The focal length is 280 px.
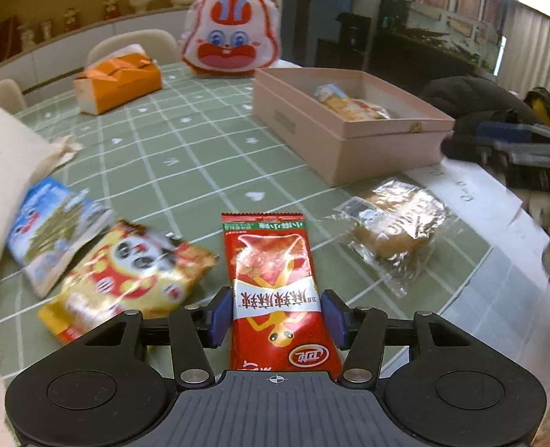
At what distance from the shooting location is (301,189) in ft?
0.831

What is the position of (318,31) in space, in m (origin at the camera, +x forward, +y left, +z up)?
(2.513, -0.481, 2.140)

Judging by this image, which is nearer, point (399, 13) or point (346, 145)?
point (346, 145)

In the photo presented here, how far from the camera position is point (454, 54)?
137.4cm

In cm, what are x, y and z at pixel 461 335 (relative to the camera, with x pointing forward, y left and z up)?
(6.9, -6.1, -3.6)

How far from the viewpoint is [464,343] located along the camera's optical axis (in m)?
0.066

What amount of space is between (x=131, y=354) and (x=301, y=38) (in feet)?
11.418

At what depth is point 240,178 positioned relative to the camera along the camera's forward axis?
261mm

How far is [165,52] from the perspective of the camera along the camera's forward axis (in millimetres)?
837

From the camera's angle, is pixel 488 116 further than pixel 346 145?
Yes

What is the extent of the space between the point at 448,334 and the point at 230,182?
22.1 centimetres

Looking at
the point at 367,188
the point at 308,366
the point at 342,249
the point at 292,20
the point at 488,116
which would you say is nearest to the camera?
the point at 308,366

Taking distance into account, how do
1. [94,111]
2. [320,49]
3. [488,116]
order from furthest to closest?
[320,49] > [488,116] > [94,111]

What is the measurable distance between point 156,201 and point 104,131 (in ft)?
0.702

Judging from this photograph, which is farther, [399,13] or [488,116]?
[399,13]

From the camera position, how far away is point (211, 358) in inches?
5.22

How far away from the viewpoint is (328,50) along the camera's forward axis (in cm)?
204.7

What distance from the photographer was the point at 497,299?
6.77 inches

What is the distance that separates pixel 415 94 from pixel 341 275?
2188mm

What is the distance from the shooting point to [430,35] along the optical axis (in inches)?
60.36

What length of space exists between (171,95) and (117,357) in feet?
1.609

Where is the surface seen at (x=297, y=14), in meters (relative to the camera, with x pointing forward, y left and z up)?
(2.547, -0.263, 2.446)

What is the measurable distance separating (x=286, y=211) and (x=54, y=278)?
0.198 m
